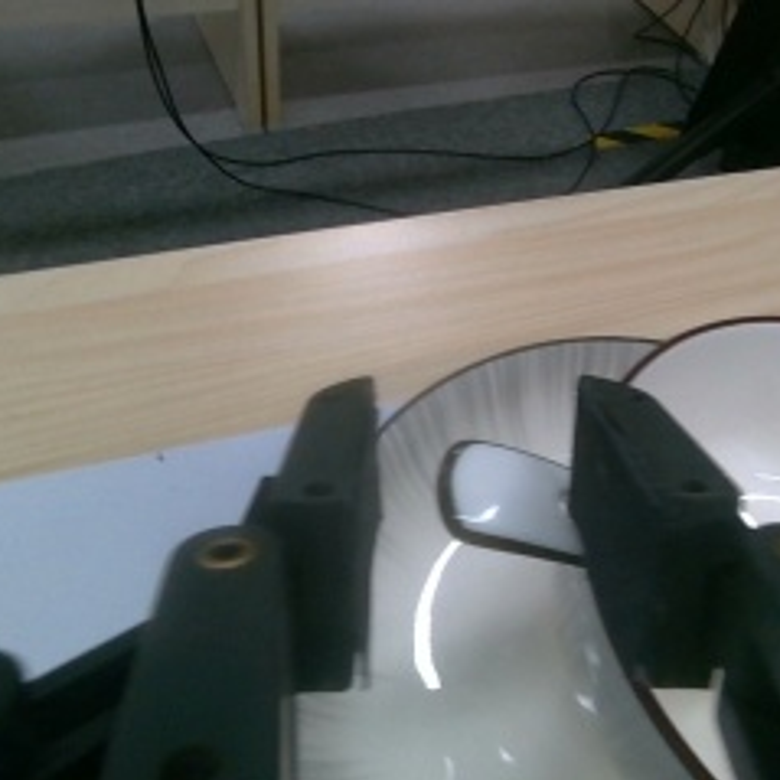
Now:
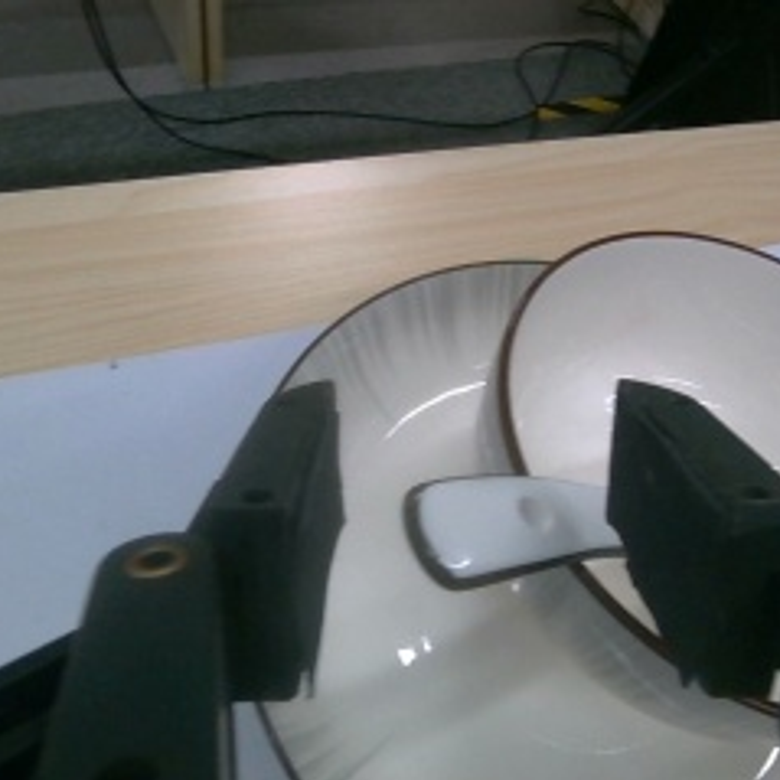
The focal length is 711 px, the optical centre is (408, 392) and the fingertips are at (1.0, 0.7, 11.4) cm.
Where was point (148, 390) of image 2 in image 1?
[197, 484]
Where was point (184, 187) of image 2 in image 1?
[237, 254]
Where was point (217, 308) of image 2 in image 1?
[269, 384]
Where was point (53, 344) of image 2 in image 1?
[103, 427]
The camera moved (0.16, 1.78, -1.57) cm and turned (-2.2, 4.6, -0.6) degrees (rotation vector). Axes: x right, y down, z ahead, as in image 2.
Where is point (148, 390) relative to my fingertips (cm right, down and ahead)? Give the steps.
Match in image 1: (197, 484)
Lens distortion: small
Corrected for the turn = (197, 484) rotated by (2.2, -4.6, 0.6) degrees = (133, 456)
Shift in y = 456 - 390 = 66 px
Pixels from centre = 456 - 392 = 64 px
Depth = (focal length * move down - pixels from centre * move ahead) / shift = (711 * 1.78 - 64 * (-1.57)) / 66 = (1265.58 - (-100.48)) / 66 = 1366.06 / 66 = 20.7 cm
Right of the camera = (x - centre x) * depth / focal length = (148 - 408) * 20.7 / 711 = -7.6 cm
Down from the camera = (y - centre y) * depth / focal length = (390 - 392) * 20.7 / 711 = -0.1 cm
Offset = (right, down, depth) - fingertips = (-7.6, -0.1, 20.7) - (1.0, 0.7, 11.4) = (-8.6, -0.8, 9.3) cm
Between the fingers? no
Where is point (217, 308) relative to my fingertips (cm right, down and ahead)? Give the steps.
Match in image 1: (269, 384)
Lens distortion: small
Corrected for the turn = (269, 384) rotated by (2.2, -4.6, 0.6) degrees = (209, 354)
Shift in y = 354 - 308 = 46 px
Pixels from centre = 354 - 392 = -38 px
Depth = (focal length * move down - pixels from centre * move ahead) / shift = (711 * 1.78 - (-38) * (-1.57)) / 46 = (1265.58 - 59.66) / 46 = 1205.92 / 46 = 26.2 cm
Right of the camera = (x - centre x) * depth / focal length = (217 - 408) * 26.2 / 711 = -7.0 cm
Down from the camera = (y - centre y) * depth / focal length = (308 - 392) * 26.2 / 711 = -3.1 cm
Offset = (right, down, depth) - fingertips = (-7.0, -3.1, 26.2) - (1.0, 0.7, 11.4) = (-8.0, -3.8, 14.8) cm
Between the fingers? no
